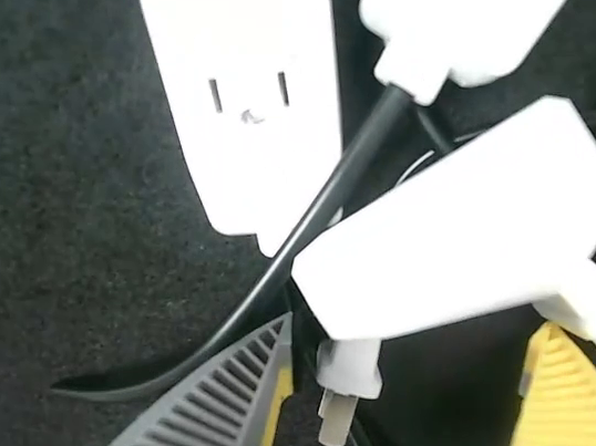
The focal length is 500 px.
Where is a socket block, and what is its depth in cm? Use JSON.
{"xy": [246, 104], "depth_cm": 10.3}
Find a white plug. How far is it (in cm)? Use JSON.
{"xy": [458, 241], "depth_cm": 9.5}
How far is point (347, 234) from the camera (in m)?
0.102
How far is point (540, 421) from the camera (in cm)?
9.2
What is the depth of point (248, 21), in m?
0.095
